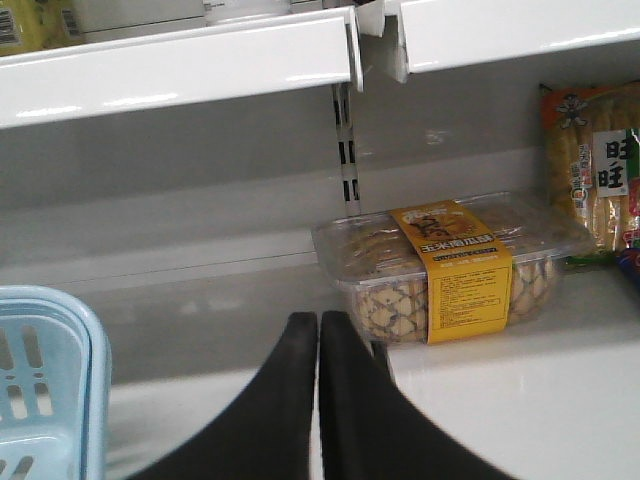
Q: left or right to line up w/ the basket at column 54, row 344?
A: left
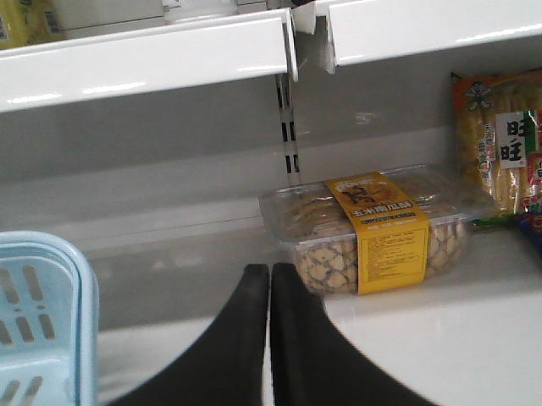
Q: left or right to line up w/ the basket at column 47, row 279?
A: left
